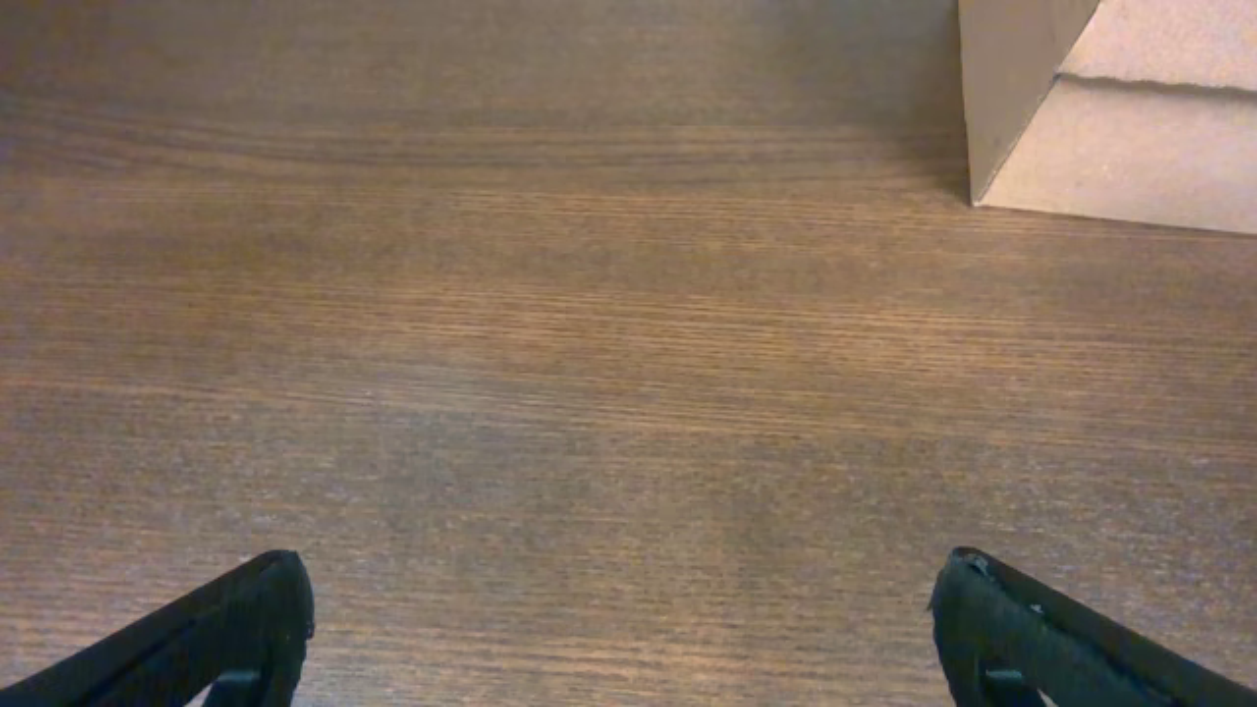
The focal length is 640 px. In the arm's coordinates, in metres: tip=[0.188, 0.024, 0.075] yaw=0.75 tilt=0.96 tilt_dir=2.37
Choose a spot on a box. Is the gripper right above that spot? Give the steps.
Box: at (1110, 81)
Going straight down, the gripper lands at: (645, 635)
Error right in the image ≈ 0.134 m
Error up in the image ≈ 0.141 m
Image right, in the arm's axes = (cos(yaw), sin(yaw)) = (cos(0.75), sin(0.75)) = (0.732, 0.682)
Image up, in the arm's axes = (-sin(yaw), cos(yaw)) = (-0.682, 0.732)
Move = error right × image right + error up × image up = 0.134 × (0.732, 0.682) + 0.141 × (-0.682, 0.732) = (0.002, 0.195) m
Target = tip + move = (0.188, 0.024) + (0.002, 0.195) = (0.190, 0.219) m
Distance to move = √(0.002² + 0.195²) = 0.195 m
Lined up (within 0.02 m)? 0.195 ≥ 0.02, so no
